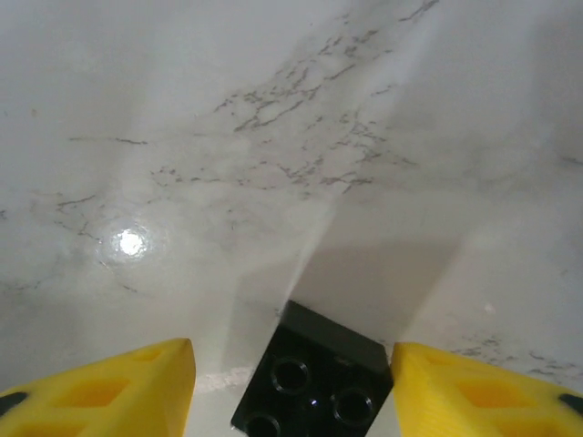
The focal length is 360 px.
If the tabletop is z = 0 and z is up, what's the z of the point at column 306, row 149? 0.000 m.
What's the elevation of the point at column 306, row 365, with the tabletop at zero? 0.020 m.
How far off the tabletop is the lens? 0.102 m.
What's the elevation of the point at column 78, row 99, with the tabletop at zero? 0.000 m.
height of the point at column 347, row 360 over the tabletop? 0.018 m.
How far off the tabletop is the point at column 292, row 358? 0.020 m.
